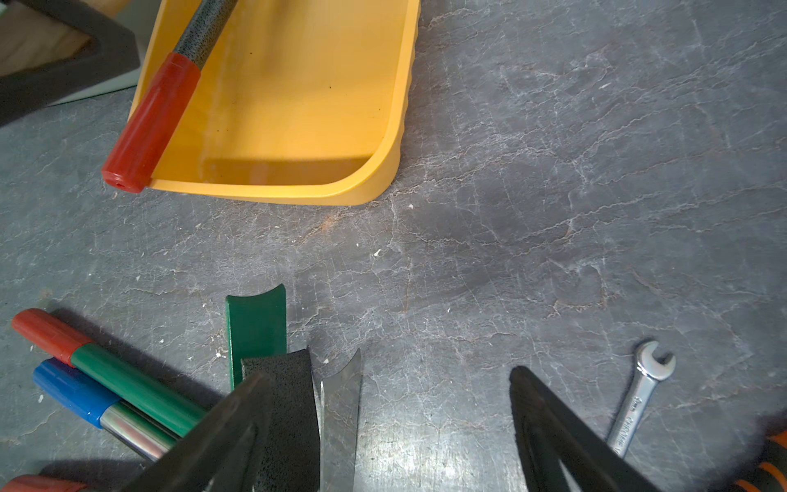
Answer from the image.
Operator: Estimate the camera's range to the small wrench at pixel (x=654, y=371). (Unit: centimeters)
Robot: Looks like 17.5 cm.
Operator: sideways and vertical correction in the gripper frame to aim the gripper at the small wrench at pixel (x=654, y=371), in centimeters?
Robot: Move 16.9 cm to the right and 6.1 cm down.
